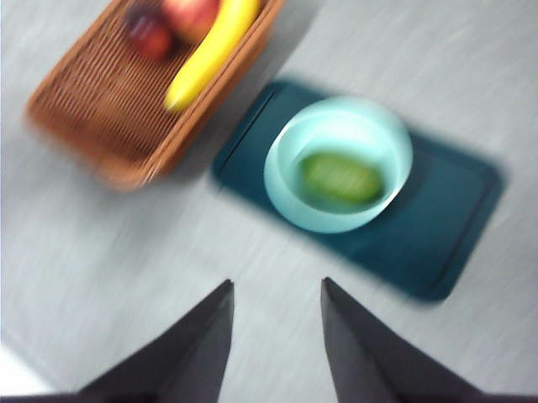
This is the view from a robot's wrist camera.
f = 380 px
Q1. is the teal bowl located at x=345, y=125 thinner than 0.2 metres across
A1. Yes

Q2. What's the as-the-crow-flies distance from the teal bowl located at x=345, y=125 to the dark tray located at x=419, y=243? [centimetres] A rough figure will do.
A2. 13

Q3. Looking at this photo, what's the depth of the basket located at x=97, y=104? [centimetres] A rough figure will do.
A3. 46

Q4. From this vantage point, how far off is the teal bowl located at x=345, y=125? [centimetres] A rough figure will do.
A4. 36

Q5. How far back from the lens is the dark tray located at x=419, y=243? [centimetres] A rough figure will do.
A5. 35

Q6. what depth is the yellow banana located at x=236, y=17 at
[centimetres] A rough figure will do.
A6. 40

